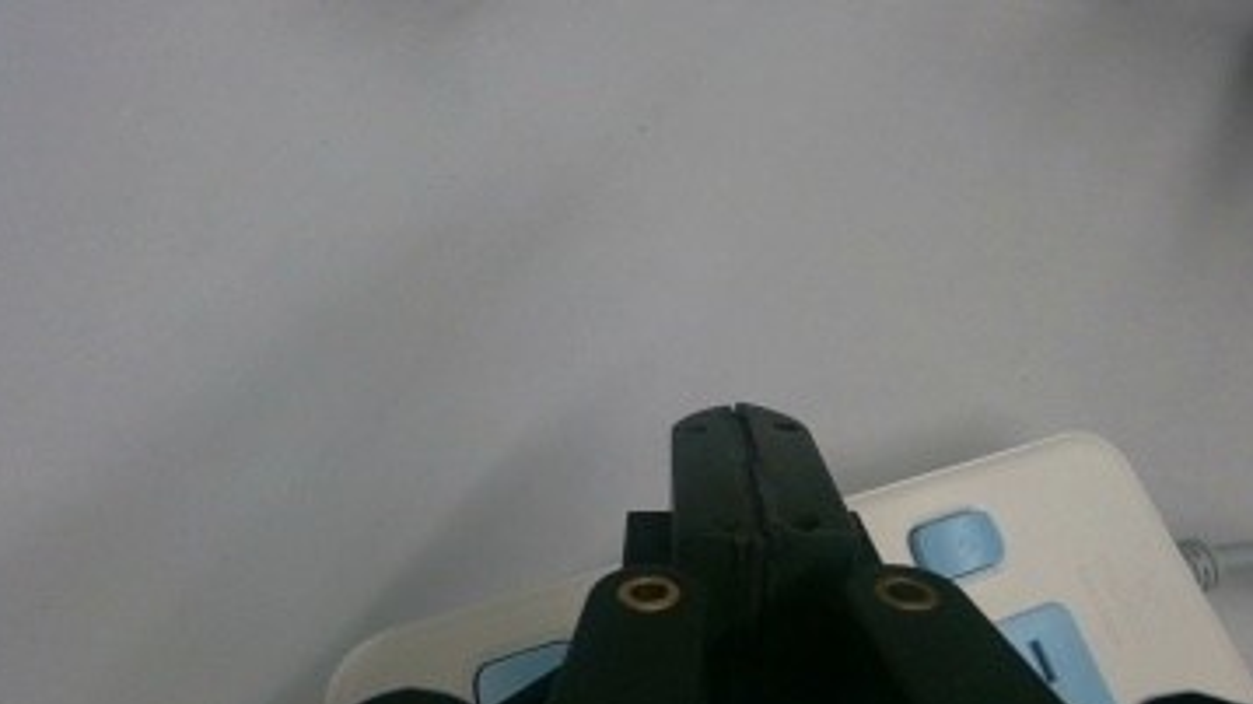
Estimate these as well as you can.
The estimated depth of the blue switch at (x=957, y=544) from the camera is 5.9in.
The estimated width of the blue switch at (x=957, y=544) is 0.4in.
